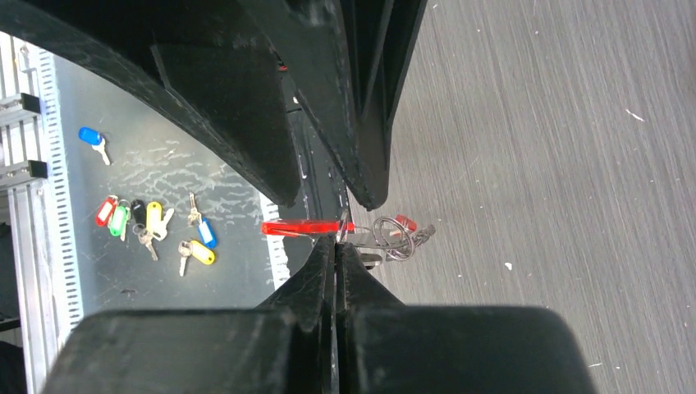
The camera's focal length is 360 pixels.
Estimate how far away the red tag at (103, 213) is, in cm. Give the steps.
Physical size: about 5.3 cm
Edge pixels: (98, 225), (113, 196)
Apparent size = sqrt((113 - 98)^2 + (225 - 196)^2) = 33 px
Distance from the camera = focal length * physical size / apparent size = 360 * 5.3 / 33 = 57.8 cm
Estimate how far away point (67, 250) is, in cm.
58.3
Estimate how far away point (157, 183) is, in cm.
55.5
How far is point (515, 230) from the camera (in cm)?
45.6
